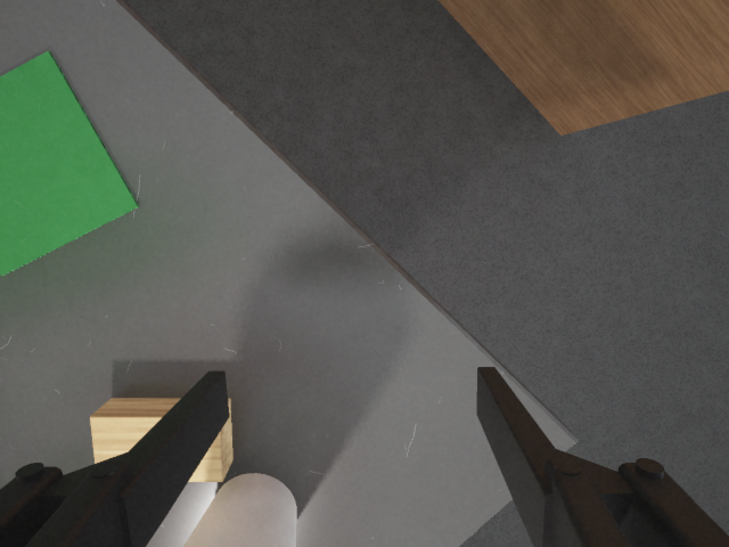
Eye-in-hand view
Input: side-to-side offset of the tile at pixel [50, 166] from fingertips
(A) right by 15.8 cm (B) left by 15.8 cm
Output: B
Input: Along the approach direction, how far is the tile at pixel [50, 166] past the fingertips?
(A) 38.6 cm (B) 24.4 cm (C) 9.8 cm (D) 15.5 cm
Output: C
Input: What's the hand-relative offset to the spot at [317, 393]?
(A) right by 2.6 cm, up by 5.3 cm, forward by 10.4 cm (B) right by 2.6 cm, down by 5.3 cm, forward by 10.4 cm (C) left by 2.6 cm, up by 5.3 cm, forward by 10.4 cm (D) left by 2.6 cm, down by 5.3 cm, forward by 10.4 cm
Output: D
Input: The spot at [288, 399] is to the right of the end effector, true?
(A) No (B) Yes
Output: A
